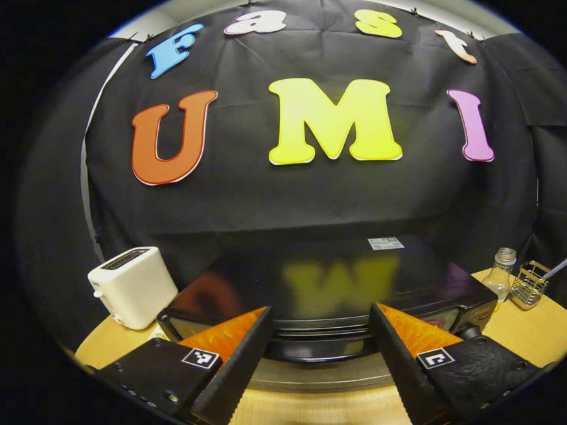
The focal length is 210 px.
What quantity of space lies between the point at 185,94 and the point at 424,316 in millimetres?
736

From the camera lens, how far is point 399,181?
1.438 feet

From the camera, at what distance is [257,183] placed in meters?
0.48

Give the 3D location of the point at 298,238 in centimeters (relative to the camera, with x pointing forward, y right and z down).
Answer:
(48.0, 3.4, 7.0)

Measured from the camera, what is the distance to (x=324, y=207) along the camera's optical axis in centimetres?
46.9

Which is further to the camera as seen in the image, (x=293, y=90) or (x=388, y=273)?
(x=293, y=90)

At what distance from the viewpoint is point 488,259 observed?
41.8cm

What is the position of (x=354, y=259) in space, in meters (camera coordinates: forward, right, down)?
(0.230, 0.083, 0.064)

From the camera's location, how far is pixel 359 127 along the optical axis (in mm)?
440

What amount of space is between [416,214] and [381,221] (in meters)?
0.10

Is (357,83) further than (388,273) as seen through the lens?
Yes

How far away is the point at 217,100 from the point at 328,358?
627 mm

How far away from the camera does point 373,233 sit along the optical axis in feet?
1.51

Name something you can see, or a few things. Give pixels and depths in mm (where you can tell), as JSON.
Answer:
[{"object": "wooden worktop", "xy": [534, 333]}, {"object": "electric oven", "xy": [334, 295], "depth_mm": 166}, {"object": "small glass bottle", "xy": [501, 275]}, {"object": "white toaster", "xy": [133, 285]}, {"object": "wire holder", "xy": [528, 283]}]

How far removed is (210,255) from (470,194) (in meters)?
0.75

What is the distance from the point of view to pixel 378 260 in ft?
0.71

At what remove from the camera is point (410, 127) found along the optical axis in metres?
0.42

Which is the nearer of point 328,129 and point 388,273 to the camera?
point 388,273
